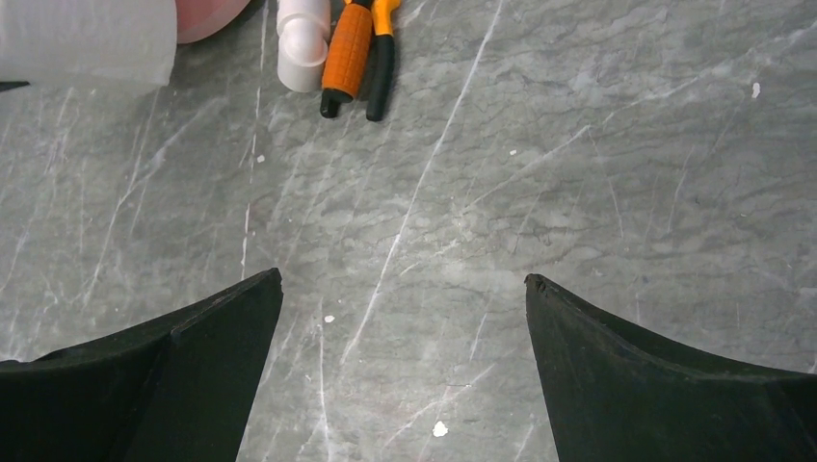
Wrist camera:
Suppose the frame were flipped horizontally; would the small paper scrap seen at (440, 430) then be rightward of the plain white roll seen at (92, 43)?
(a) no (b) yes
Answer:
a
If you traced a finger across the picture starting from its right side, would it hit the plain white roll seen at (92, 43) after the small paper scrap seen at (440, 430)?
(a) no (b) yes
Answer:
b
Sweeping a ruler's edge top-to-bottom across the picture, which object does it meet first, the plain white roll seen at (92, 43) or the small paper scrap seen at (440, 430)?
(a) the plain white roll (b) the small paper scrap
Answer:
a
